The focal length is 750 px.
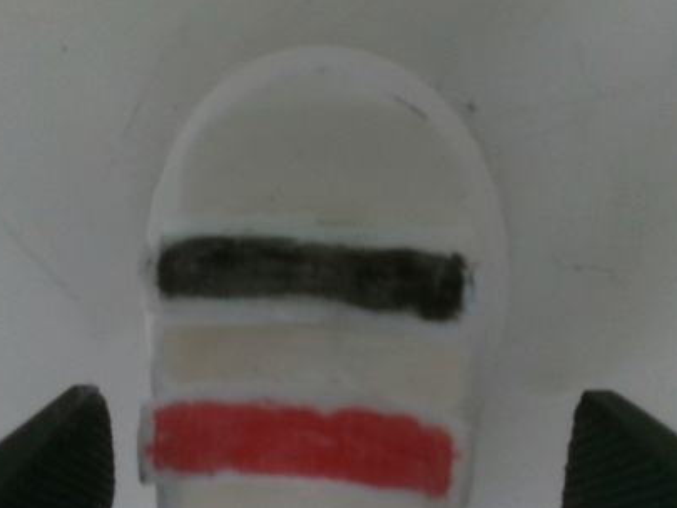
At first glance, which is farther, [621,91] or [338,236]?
[621,91]

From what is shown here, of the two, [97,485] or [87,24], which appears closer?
[97,485]

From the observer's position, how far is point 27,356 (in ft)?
0.488

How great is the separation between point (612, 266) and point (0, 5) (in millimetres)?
118

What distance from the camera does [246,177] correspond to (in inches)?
4.22

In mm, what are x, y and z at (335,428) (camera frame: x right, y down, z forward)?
(0, 23, 102)

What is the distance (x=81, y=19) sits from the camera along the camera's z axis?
0.427 ft

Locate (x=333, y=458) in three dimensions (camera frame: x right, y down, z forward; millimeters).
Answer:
(-1, 28, 103)

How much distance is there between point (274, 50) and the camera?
130 mm

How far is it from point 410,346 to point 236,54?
6.0 centimetres

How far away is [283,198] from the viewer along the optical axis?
0.106 m

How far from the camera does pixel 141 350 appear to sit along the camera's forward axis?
0.480ft

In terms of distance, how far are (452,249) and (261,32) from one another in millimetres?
53

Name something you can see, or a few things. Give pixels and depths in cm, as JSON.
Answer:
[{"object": "shoe", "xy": [306, 335], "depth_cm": 10.3}]

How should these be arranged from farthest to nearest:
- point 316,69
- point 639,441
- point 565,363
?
point 565,363, point 316,69, point 639,441

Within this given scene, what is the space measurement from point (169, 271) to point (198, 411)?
2.0 centimetres

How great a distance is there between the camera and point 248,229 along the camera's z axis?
10.2 centimetres

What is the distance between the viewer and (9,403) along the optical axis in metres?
0.152
